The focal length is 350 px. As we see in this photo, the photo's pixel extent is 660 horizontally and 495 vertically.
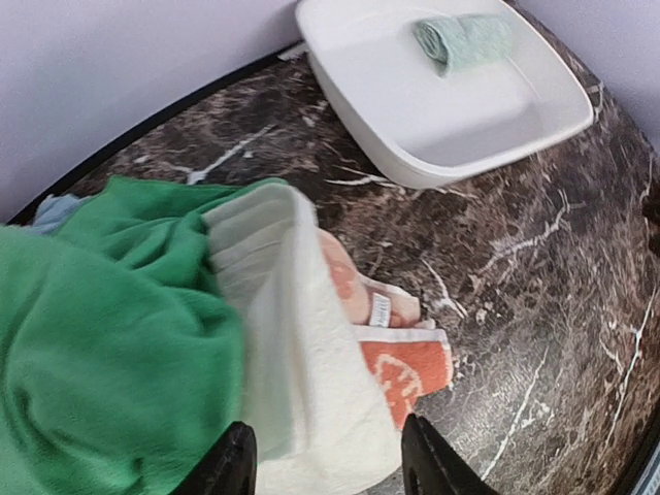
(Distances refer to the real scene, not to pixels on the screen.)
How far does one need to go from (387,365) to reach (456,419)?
114mm

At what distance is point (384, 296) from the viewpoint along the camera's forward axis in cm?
29.2

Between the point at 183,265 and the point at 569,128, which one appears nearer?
the point at 183,265

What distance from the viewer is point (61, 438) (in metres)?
0.104

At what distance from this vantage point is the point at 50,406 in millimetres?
106

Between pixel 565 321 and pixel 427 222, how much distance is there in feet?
0.683

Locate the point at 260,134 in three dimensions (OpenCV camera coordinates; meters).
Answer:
(-0.064, -0.120, 0.357)

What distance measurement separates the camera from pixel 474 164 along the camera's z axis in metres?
0.282

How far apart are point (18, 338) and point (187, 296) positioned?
0.309 ft

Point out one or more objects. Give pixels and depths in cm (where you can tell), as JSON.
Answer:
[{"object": "orange towel", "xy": [407, 365], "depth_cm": 25.5}, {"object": "pale green towel", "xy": [464, 35], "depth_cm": 38.9}, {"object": "cream towel", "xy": [300, 352]}]

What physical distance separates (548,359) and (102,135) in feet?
1.830

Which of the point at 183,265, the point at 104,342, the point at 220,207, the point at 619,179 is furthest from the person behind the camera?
the point at 619,179

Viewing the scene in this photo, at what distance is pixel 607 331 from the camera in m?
0.341

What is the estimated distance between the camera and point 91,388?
116 millimetres

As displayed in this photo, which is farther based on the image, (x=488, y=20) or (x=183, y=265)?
(x=488, y=20)

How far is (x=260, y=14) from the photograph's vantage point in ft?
1.137

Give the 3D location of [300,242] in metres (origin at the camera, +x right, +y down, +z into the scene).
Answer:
(-0.013, -0.004, 0.216)

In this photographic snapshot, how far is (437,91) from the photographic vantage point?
0.407 meters
